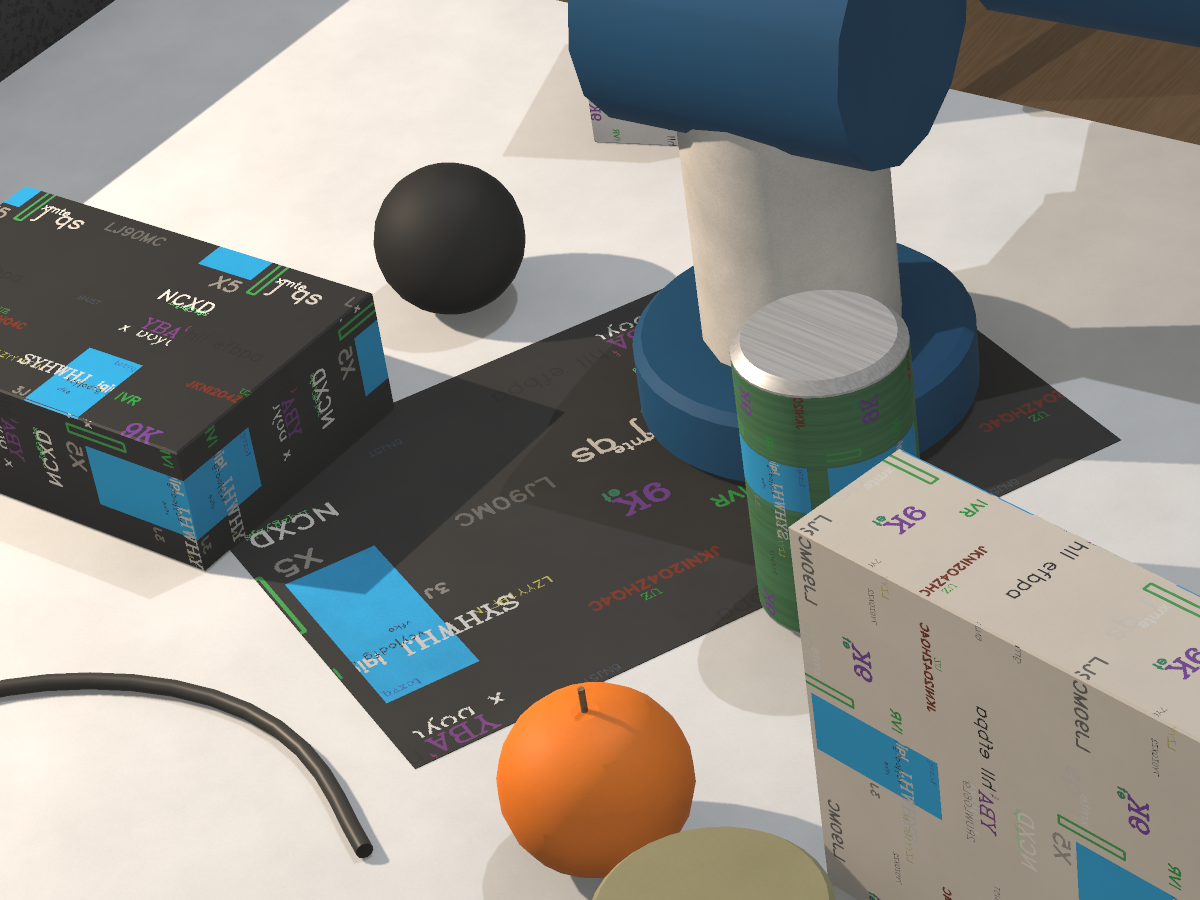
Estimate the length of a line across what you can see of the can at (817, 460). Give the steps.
Actual size: about 6.5 cm
Endpoints: (744, 469), (918, 448)
Apparent size = sqrt((918 - 744)^2 + (469 - 448)^2) = 175 px
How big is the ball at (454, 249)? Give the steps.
Actual size: about 6.5 cm
Endpoints: (415, 171), (483, 306)
Apparent size = sqrt((483 - 415)^2 + (306 - 171)^2) = 151 px
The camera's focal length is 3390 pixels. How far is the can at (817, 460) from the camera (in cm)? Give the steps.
Depth = focal length * actual size / apparent size = 3390 * 6.5 / 175 = 125.9 cm
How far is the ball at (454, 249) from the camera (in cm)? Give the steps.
Depth = focal length * actual size / apparent size = 3390 * 6.5 / 151 = 145.9 cm
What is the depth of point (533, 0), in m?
1.726
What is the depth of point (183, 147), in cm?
164.9
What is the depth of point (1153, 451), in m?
1.360
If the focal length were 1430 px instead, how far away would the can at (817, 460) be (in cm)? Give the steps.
Depth = focal length * actual size / apparent size = 1430 * 6.5 / 175 = 53.1 cm
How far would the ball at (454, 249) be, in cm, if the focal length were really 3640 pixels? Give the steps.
Depth = focal length * actual size / apparent size = 3640 * 6.5 / 151 = 156.7 cm
